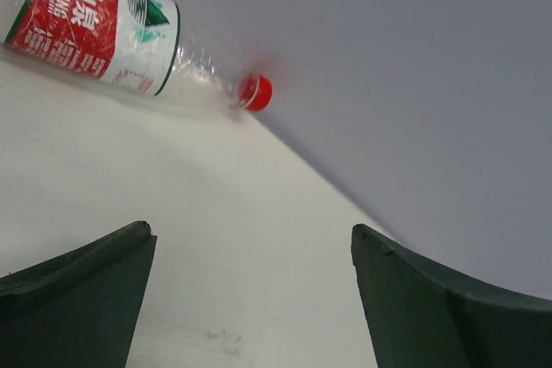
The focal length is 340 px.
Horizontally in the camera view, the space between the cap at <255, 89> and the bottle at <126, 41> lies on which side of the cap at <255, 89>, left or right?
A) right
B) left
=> B
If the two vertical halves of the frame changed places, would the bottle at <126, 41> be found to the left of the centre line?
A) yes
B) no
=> B
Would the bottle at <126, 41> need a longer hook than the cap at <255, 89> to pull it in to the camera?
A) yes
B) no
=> B
